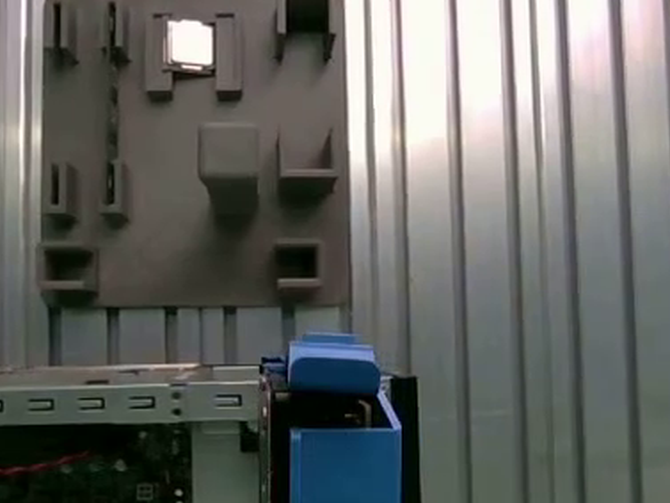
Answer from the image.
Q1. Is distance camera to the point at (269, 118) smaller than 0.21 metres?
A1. No

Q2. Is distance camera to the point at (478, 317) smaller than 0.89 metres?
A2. Yes

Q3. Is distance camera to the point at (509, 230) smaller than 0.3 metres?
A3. No

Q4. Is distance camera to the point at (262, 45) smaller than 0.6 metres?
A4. Yes

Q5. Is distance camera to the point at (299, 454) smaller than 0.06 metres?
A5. No

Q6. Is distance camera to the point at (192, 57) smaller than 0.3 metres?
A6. No

